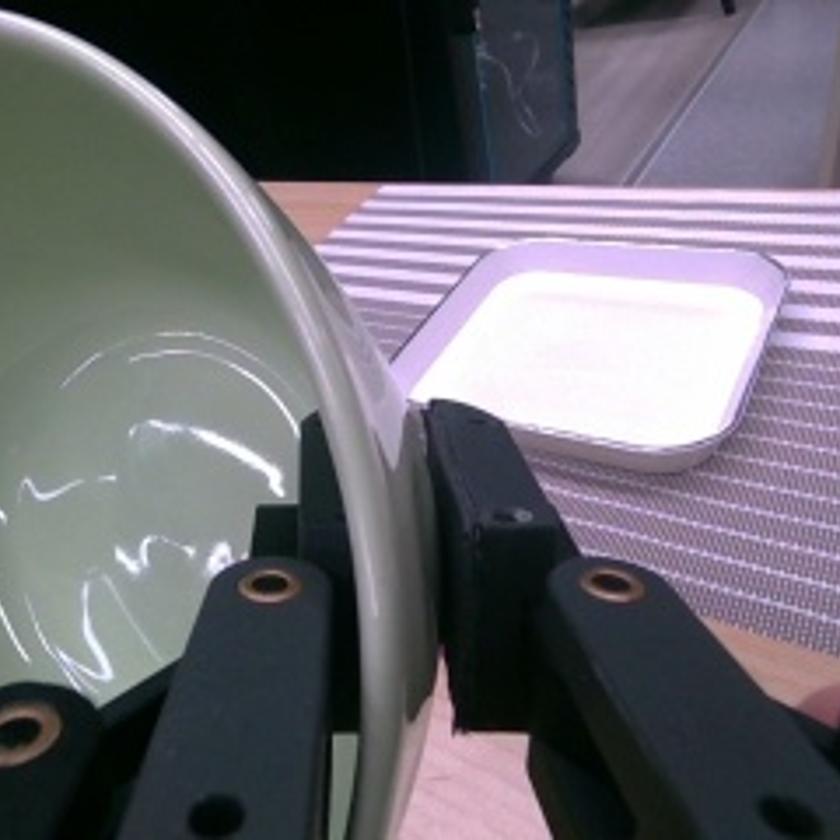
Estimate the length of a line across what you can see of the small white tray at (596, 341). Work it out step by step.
Actual size ≈ 14.8 cm
Edge pixels: (450, 297), (751, 377)
Size in the image = sqrt((751 - 450)^2 + (377 - 297)^2) = 311 px
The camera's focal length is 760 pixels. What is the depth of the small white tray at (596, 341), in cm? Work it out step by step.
Distance = focal length * actual size / size in the image = 760 * 14.8 / 311 = 36.2 cm
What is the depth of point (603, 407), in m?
0.326
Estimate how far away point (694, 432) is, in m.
0.302
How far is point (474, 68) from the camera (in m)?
1.423
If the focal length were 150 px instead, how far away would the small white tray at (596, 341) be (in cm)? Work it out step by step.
Distance = focal length * actual size / size in the image = 150 * 14.8 / 311 = 7.1 cm
